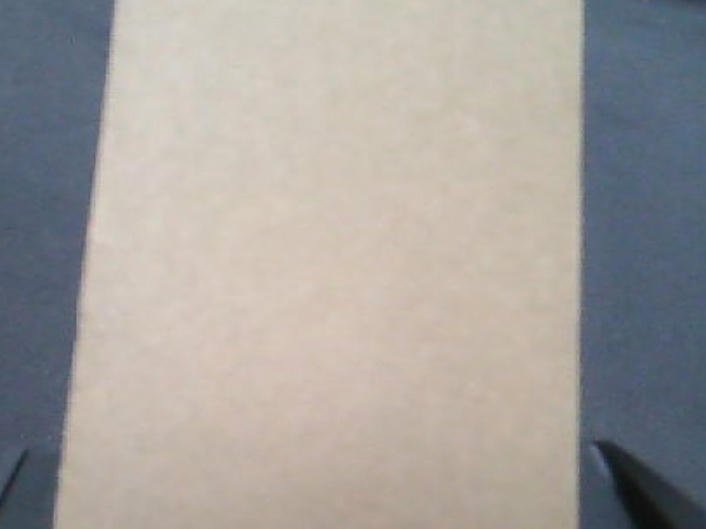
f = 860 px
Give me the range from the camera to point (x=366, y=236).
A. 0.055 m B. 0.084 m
B
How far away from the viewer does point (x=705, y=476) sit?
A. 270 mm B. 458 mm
B
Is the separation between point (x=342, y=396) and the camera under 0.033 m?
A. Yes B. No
B
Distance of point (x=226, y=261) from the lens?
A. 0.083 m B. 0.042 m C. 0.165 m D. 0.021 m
A
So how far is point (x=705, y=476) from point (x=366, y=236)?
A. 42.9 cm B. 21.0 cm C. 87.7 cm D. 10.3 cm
A
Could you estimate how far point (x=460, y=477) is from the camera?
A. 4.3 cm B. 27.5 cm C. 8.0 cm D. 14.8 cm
C
